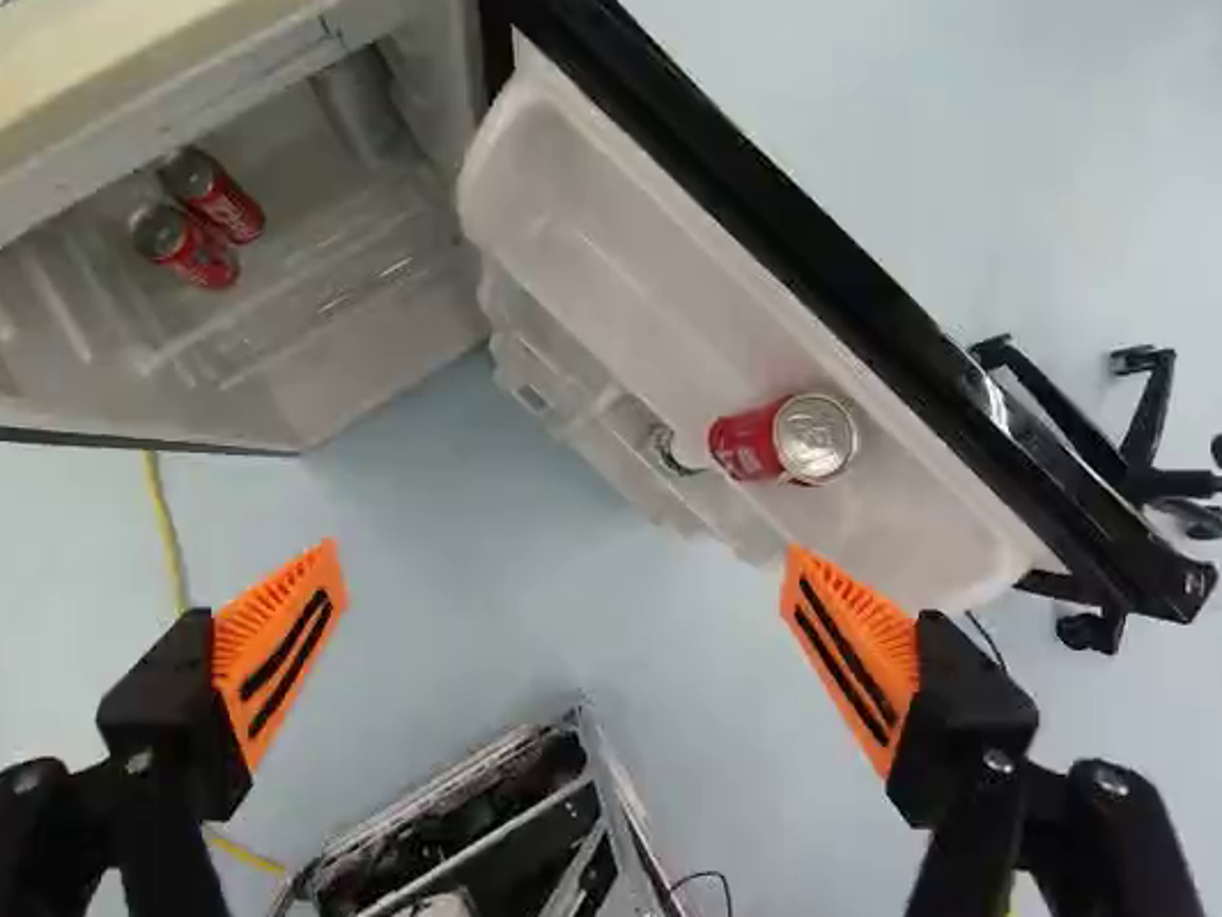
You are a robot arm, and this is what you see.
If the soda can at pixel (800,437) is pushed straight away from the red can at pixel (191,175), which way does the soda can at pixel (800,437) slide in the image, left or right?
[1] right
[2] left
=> 1
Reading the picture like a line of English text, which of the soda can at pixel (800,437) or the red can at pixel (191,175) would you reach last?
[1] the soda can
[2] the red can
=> 1
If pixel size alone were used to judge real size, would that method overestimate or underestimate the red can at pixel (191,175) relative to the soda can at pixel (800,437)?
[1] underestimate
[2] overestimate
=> 1
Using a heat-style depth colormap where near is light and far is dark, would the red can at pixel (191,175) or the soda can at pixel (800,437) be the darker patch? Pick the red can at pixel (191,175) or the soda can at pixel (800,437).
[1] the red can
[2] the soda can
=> 1
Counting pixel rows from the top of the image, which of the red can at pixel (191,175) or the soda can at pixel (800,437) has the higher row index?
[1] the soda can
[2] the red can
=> 1
